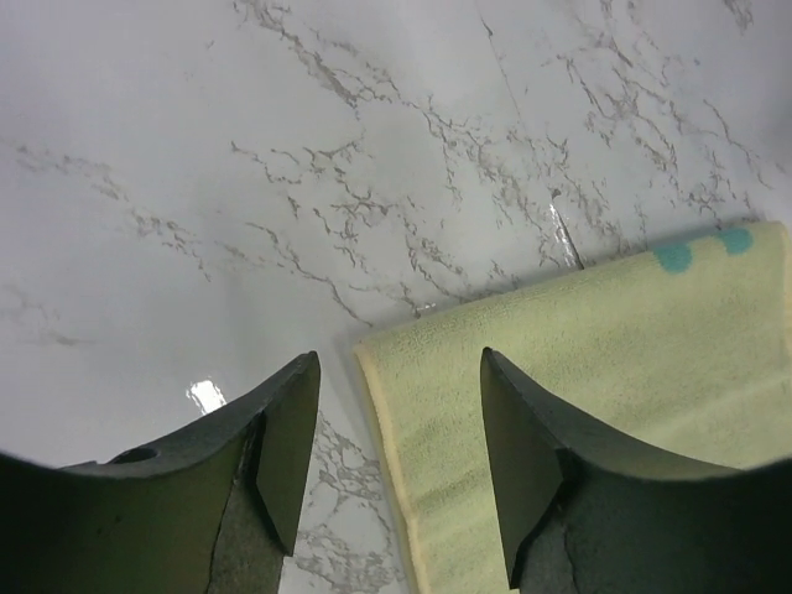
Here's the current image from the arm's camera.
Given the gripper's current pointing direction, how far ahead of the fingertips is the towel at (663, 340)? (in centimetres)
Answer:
7.1cm
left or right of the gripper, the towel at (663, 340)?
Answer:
right
